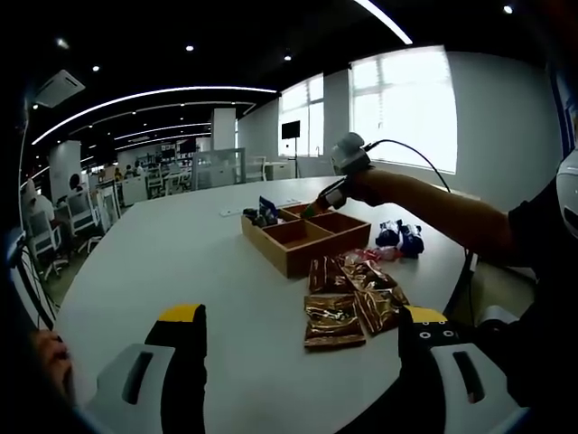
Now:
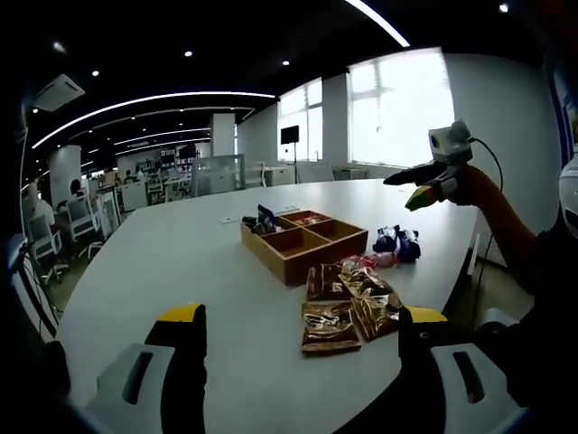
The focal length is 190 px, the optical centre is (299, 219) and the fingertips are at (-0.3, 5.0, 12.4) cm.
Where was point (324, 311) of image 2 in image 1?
[327, 305]
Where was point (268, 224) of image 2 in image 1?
[270, 216]
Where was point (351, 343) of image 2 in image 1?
[356, 337]
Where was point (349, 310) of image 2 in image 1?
[352, 304]
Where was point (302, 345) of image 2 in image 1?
[304, 340]
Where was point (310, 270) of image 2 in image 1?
[312, 263]
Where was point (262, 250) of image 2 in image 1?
[263, 243]
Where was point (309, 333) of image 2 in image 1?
[312, 327]
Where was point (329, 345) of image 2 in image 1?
[332, 340]
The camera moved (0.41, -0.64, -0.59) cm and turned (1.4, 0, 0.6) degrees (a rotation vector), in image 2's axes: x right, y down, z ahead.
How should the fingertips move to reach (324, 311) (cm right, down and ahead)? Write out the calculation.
Same point in image 1: (327, 305)
Lens distortion: small
Corrected for the turn = (327, 305) rotated by (-1.4, 0, -0.6) degrees = (328, 310)
Disparity in x = 328 - 324 = 4 px, too small to triangulate
Depth by eye ~ 21.2 cm
Right of the camera ~ 3.0 cm
Down from the camera ~ 11.3 cm
Offset = (right, down, depth) - fingertips = (3.0, 11.3, 21.2) - (-0.3, 5.0, 12.4) = (3.3, 6.3, 8.8) cm
Between the fingers? no
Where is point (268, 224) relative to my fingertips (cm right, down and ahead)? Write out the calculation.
Same point in image 1: (270, 216)
Lens distortion: small
Corrected for the turn = (270, 216) rotated by (-1.4, 0, -0.6) degrees = (270, 221)
Disparity in y = 221 - 224 = -3 px, too small to triangulate
Depth by eye ~ 38.3 cm
Right of the camera = (x - centre x) * depth / focal length = (268 - 299) * 38.3 / 190 = -6.2 cm
Down from the camera = (y - centre y) * depth / focal length = (224 - 219) * 38.3 / 190 = 1.0 cm
Offset = (right, down, depth) - fingertips = (-6.2, 1.0, 38.3) - (-0.3, 5.0, 12.4) = (-5.9, -4.0, 25.9) cm
Between the fingers? no
